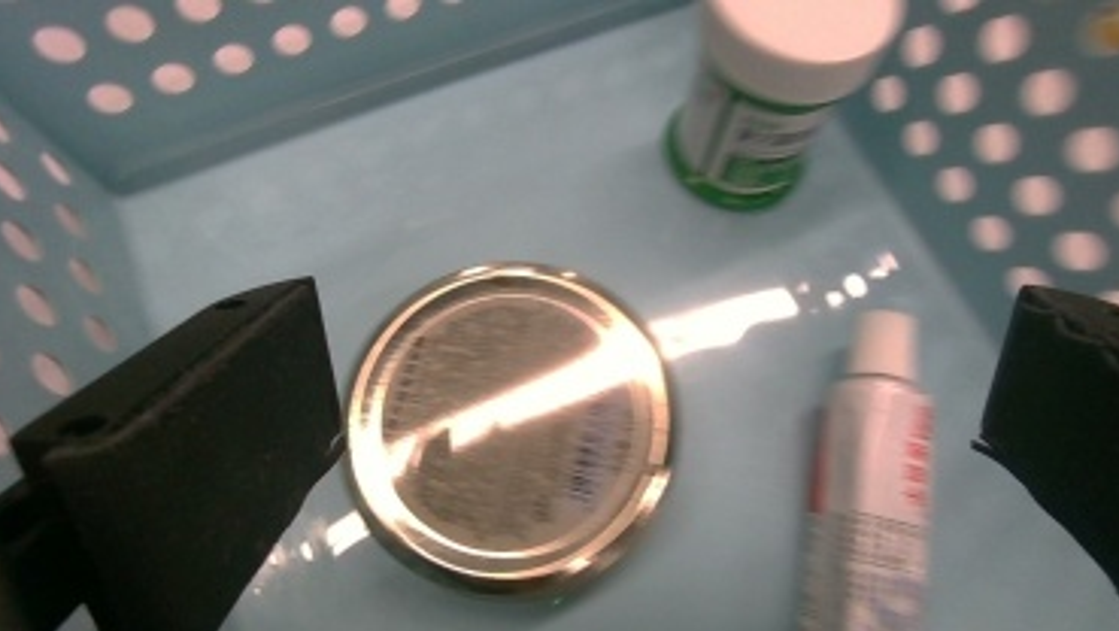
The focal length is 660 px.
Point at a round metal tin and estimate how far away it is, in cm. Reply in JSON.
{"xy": [507, 429], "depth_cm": 13.3}
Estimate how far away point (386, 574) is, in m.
0.147
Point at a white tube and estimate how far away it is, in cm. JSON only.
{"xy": [865, 514], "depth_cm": 13.4}
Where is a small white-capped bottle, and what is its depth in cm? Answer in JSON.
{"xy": [762, 92], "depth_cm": 13.9}
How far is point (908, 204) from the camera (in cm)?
17.7
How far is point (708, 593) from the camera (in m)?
0.147
